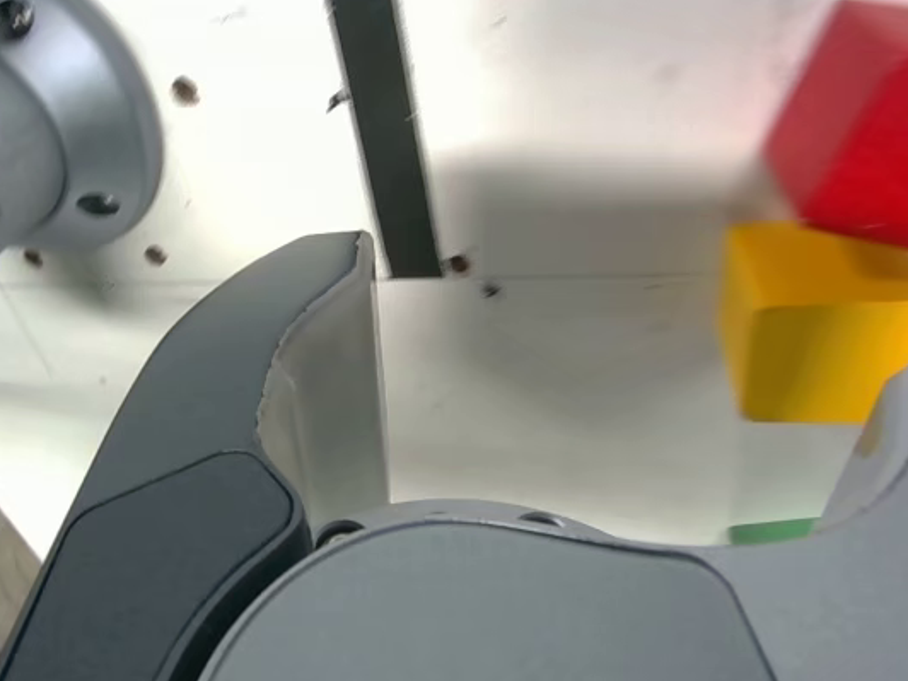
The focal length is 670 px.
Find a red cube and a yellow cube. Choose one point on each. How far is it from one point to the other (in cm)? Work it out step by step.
Red cube: at (852, 125), depth ~ 13.5 cm
Yellow cube: at (820, 318), depth ~ 15.8 cm
Difference in the image plane ~ 4.1 cm
Depth difference = 15.8 - 13.5 = 2.3 cm
Total distance = sqrt(difference in the image plane**2 + depth difference**2) = sqrt(4.1**2 + 2.3**2) = 4.7 cm
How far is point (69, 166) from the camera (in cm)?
20.9
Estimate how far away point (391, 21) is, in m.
0.180
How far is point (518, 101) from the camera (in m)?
0.185
